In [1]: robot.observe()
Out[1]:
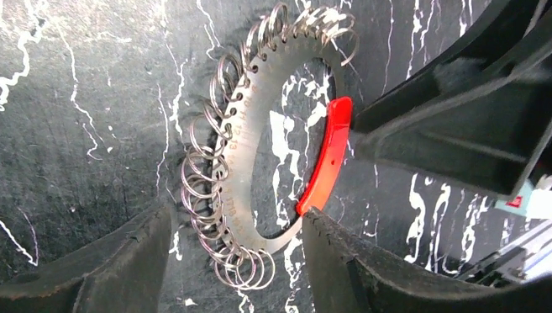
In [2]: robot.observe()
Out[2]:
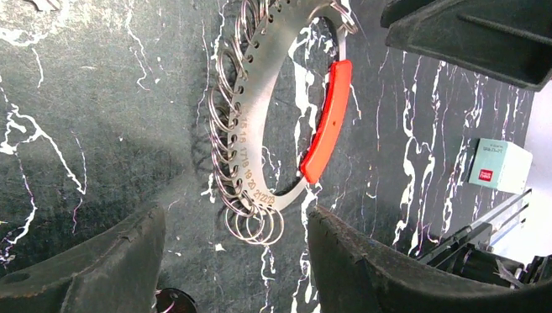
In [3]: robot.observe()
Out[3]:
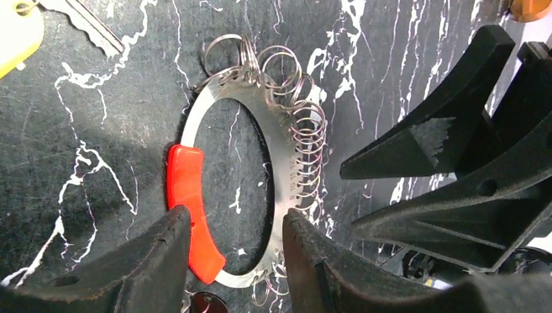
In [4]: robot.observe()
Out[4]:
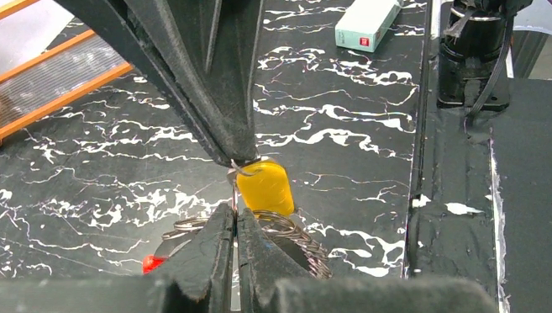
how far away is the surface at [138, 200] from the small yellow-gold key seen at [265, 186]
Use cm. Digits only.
31.5
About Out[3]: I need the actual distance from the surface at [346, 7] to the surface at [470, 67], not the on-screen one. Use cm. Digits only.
8.3
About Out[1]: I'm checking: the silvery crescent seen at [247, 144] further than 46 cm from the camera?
No.
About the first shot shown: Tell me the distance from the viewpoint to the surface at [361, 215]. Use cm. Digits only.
27.2
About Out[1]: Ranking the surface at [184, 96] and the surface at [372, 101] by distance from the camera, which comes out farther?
surface at [372, 101]
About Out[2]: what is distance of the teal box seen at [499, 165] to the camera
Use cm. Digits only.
44.0
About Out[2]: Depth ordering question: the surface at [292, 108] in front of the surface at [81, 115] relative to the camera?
No.
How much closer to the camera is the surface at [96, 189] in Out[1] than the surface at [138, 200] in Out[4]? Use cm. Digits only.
27.4
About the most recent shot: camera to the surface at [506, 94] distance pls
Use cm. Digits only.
42.1
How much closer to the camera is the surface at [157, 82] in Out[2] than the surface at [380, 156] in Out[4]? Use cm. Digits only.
25.1
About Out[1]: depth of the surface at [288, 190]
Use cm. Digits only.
22.1
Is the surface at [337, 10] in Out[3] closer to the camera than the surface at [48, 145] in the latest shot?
Yes.
